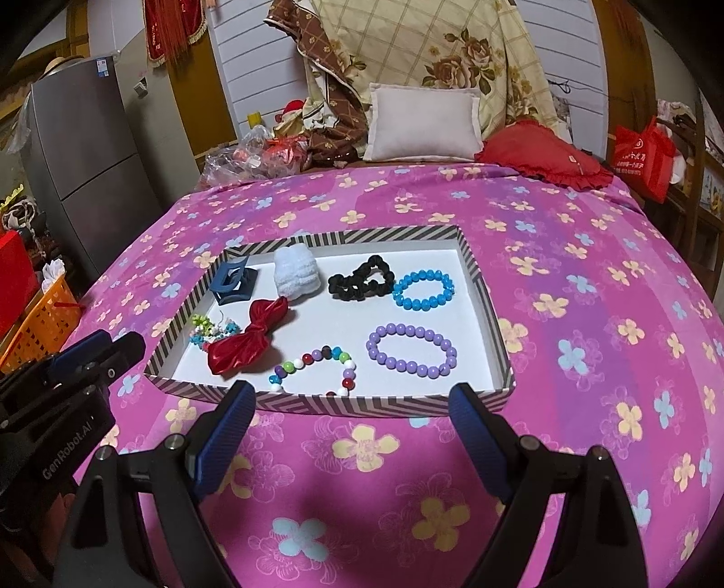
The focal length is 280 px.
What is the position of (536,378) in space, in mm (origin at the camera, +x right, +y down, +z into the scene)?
(157, 58, 188)

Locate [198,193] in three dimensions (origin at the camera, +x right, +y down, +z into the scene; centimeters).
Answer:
(-52.9, -40.6, 80.6)

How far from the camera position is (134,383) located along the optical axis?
10.29 inches

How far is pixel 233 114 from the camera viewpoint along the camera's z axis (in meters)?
1.02

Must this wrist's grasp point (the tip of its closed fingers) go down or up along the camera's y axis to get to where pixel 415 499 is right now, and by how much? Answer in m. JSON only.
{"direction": "down", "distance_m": 0.088}

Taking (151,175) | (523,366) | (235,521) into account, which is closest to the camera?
(235,521)

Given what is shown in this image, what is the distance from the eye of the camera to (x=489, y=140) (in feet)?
2.21

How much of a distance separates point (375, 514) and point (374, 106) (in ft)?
3.72

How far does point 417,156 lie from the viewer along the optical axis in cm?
78.1

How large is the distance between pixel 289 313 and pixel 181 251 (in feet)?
1.32

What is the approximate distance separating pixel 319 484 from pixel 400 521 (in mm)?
62

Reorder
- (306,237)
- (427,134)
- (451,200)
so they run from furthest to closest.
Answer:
(427,134) → (451,200) → (306,237)

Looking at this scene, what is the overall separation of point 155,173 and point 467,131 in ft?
5.96

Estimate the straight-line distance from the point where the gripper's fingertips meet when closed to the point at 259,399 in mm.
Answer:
102

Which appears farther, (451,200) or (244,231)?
(244,231)

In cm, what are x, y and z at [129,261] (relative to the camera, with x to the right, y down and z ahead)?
(-61.1, -13.5, 58.4)

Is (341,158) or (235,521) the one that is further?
(341,158)

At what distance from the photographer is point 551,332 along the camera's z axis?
21.6 centimetres

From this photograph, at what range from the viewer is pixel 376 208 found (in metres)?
0.46

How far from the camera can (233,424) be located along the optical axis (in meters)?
0.09

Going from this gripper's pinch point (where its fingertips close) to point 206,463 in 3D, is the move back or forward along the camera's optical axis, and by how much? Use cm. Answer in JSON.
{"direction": "back", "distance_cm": 6.4}

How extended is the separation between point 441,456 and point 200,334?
0.28 meters

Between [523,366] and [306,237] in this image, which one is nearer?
[523,366]

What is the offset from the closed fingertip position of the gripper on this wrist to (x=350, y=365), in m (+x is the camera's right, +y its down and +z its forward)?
(0.000, 0.010, 0.100)

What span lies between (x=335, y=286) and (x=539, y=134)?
796mm

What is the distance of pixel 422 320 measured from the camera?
259 millimetres

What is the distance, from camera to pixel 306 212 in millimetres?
475
